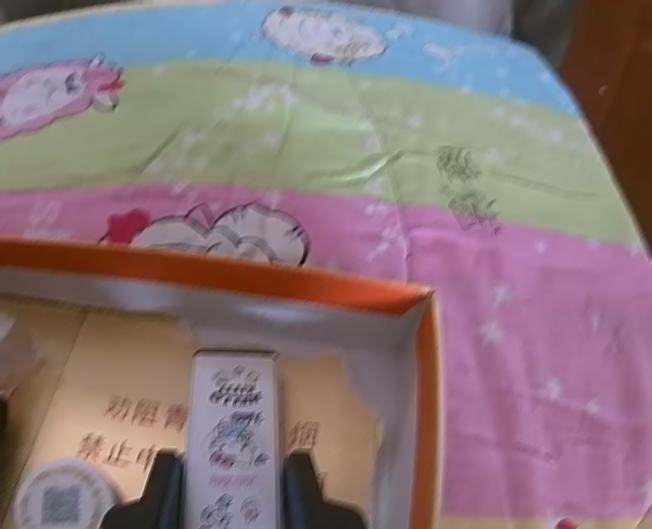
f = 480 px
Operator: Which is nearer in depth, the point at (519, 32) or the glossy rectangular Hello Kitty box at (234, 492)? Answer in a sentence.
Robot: Between the point at (519, 32) and the glossy rectangular Hello Kitty box at (234, 492), the one more in the foreground is the glossy rectangular Hello Kitty box at (234, 492).
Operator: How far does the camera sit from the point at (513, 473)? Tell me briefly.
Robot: The scene depth at the point at (513, 473) is 5.3 in.
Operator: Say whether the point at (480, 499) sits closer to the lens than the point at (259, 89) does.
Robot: Yes
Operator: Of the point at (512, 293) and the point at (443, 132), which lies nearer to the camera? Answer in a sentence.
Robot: In the comparison between the point at (512, 293) and the point at (443, 132), the closer to the camera is the point at (512, 293).
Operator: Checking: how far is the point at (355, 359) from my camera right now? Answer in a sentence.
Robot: The camera is separated from the point at (355, 359) by 5.7 in.
